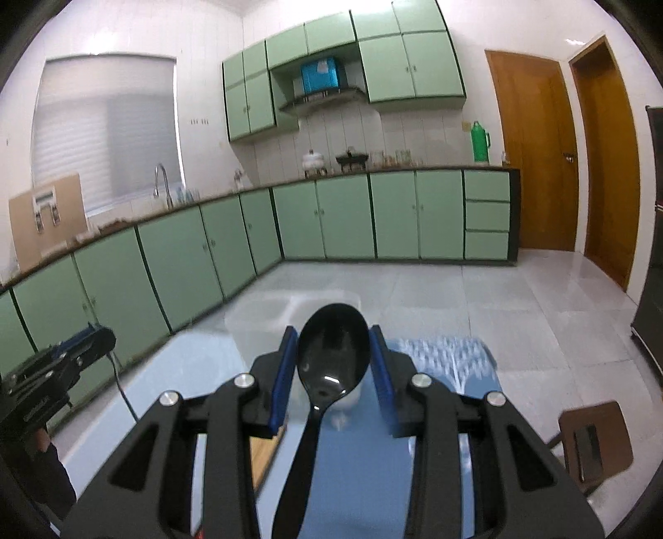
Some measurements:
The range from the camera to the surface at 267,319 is 26 cm.
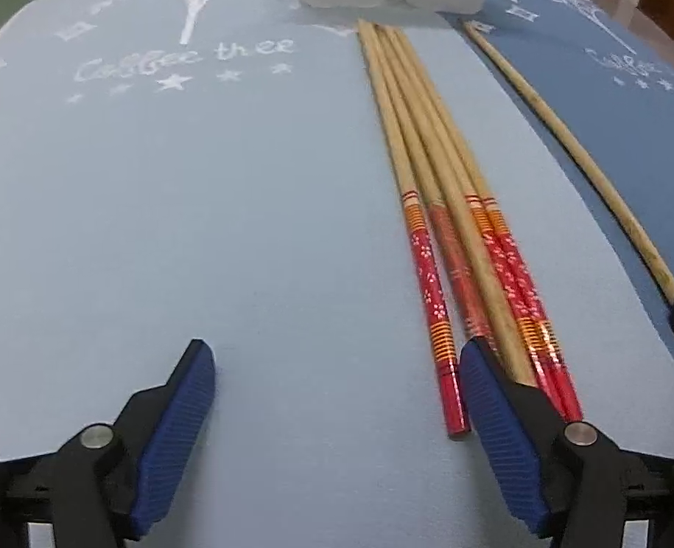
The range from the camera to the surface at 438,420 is 12 cm.
